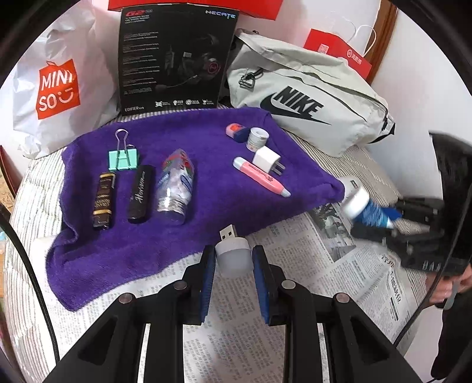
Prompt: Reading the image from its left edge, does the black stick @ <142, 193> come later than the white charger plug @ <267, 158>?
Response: no

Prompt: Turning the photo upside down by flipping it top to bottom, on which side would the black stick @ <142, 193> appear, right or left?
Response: left

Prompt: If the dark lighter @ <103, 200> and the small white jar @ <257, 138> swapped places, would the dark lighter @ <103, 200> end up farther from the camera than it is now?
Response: yes

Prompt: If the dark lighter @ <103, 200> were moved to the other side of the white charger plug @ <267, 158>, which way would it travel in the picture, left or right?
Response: right

